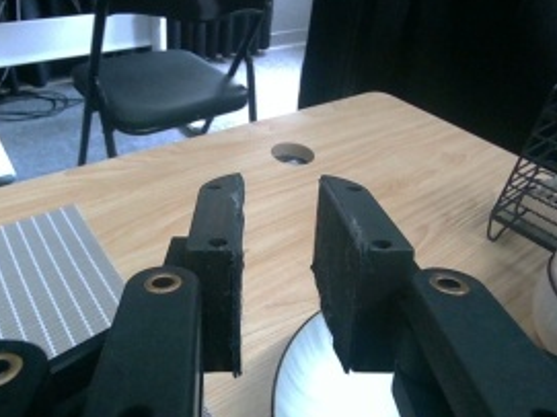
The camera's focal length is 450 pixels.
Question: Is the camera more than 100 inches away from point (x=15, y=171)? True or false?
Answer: false

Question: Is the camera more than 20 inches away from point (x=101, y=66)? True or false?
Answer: true

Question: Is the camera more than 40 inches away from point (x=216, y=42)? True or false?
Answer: true

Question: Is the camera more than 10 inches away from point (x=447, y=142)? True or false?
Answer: true

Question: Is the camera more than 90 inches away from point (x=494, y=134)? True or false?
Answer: false

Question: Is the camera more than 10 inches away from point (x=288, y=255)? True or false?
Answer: true

